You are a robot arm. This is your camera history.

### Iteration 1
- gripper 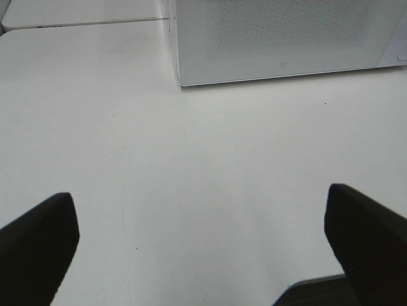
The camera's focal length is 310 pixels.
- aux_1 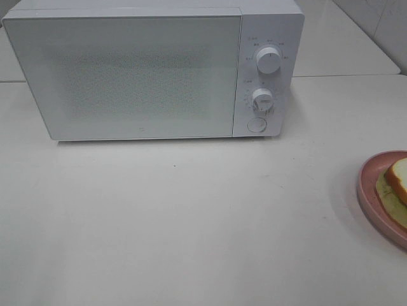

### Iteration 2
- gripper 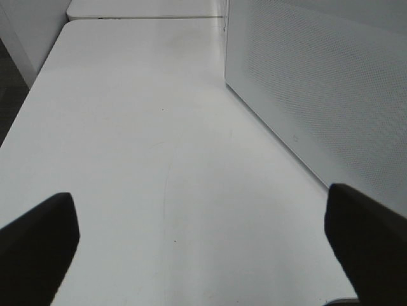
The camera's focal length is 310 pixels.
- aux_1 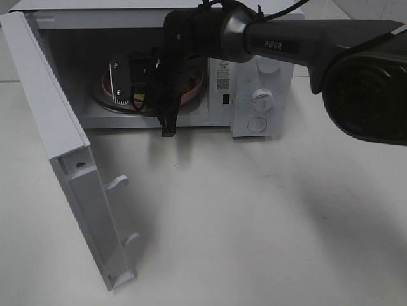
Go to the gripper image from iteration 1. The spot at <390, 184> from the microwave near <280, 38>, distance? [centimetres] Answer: 26.0
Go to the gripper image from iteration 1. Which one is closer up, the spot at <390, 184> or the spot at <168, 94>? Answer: spot at <390, 184>
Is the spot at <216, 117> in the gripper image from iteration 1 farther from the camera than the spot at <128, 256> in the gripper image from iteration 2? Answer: Yep
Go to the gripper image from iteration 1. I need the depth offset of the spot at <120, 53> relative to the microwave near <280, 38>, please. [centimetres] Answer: 13.0
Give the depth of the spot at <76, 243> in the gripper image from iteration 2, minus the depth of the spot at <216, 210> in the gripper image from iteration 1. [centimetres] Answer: -28.1
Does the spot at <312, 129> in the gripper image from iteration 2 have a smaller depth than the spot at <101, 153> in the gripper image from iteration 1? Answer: Yep
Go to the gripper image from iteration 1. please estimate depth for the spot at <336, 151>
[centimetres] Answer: 46.5
